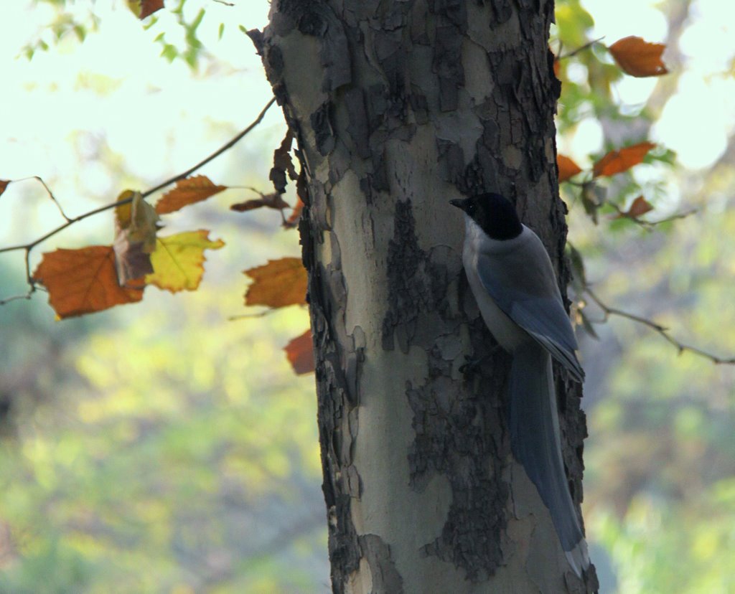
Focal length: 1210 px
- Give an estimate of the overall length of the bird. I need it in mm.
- 296mm
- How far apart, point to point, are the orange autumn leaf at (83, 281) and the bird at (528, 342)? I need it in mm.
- 452mm
